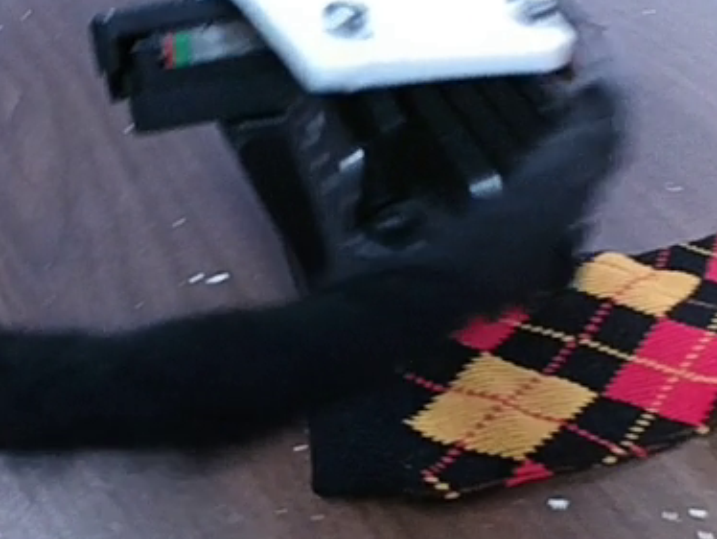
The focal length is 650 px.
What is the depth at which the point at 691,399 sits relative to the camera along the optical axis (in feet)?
0.61

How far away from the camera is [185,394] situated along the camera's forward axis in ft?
0.59

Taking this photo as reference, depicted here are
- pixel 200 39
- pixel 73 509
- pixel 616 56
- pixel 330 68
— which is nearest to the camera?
pixel 330 68

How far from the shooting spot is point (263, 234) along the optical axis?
0.753 feet

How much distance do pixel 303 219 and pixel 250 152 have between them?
2.3 centimetres

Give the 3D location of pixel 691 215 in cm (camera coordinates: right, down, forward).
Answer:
(14.3, -2.5, 25.6)

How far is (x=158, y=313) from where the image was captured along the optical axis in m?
0.20

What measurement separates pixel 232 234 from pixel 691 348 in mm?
163

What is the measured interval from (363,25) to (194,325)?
0.446 ft

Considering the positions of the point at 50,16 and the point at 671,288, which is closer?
the point at 671,288

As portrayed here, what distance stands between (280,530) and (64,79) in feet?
0.83

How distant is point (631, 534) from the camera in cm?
16.1

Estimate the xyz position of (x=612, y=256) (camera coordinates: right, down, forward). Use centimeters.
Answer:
(9.4, -0.6, 22.9)

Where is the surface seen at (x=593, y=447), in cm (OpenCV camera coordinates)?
(6.9, 5.0, 17.5)

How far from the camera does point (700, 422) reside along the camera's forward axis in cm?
18.3

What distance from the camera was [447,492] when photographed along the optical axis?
0.17 metres

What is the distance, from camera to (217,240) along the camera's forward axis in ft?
0.74

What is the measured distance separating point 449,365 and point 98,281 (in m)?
0.12

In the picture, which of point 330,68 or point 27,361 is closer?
point 330,68

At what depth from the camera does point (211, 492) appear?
0.16m

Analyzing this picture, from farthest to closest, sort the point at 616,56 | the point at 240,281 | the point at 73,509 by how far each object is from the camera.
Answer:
the point at 616,56 > the point at 240,281 > the point at 73,509

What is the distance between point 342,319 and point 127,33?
0.334 feet

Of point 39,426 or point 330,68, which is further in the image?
point 39,426
